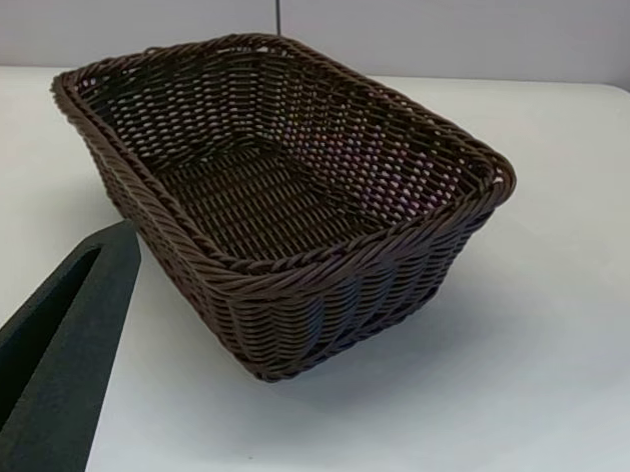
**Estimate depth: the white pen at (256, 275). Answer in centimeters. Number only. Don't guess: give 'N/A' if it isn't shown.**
N/A

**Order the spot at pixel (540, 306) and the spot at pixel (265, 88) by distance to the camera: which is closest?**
spot at pixel (540, 306)

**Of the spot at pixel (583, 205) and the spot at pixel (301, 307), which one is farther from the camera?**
spot at pixel (583, 205)

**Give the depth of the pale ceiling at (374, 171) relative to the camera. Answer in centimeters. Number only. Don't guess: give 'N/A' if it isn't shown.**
N/A

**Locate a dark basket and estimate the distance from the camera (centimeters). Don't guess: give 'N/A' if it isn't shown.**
(285, 202), 48.7 centimetres

